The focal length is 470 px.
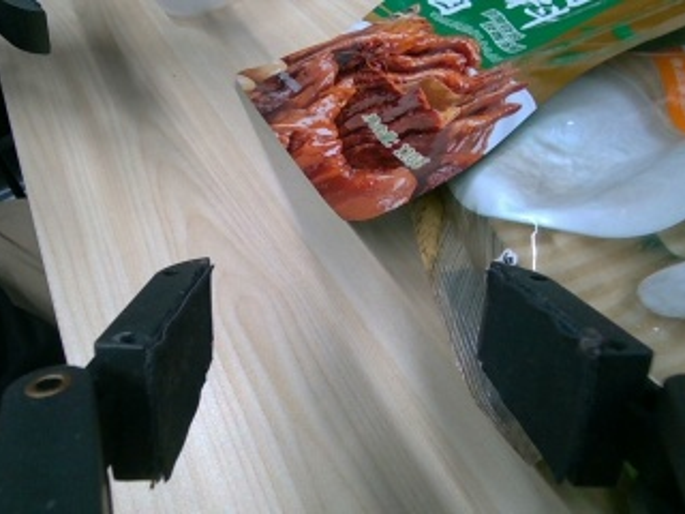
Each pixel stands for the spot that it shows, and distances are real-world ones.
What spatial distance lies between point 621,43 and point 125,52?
272mm

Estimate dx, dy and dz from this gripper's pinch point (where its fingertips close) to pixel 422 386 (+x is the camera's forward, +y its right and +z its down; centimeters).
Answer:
(4.4, 2.7, 3.6)

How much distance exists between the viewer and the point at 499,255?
0.437 ft

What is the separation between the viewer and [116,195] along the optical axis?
0.22 meters

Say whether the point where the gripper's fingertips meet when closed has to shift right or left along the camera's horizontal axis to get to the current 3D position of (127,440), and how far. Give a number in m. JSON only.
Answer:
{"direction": "left", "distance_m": 0.031}

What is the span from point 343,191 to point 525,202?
0.06 metres

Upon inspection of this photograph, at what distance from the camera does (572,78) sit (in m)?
0.17

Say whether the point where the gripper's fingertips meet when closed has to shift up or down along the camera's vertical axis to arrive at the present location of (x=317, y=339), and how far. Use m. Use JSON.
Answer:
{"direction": "down", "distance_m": 0.023}

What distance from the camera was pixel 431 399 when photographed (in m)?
0.15

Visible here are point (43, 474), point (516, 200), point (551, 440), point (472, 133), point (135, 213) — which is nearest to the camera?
point (43, 474)

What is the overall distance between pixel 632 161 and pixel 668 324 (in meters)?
0.06

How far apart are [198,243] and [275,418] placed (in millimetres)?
85

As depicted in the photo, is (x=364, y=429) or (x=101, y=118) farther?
(x=101, y=118)

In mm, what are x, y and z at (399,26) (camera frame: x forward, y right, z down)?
(241, 29, -118)

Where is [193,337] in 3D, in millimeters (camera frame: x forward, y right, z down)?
(85, -28, 15)

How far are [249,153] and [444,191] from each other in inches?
4.02

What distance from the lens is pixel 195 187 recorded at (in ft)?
0.71

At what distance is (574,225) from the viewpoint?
0.13 meters

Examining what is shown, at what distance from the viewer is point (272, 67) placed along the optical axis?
0.26 m

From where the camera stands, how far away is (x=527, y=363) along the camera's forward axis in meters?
0.08

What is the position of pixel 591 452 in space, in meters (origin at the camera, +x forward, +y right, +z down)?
(0.072, 0.037, 0.029)

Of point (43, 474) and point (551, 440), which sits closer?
point (43, 474)

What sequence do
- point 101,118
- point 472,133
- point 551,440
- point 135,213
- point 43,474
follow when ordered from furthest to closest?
1. point 101,118
2. point 135,213
3. point 472,133
4. point 551,440
5. point 43,474

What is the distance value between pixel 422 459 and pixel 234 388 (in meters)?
0.07

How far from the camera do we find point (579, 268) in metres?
0.12

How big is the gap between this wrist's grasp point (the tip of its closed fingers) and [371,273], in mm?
70

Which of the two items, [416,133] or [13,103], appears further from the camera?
[13,103]
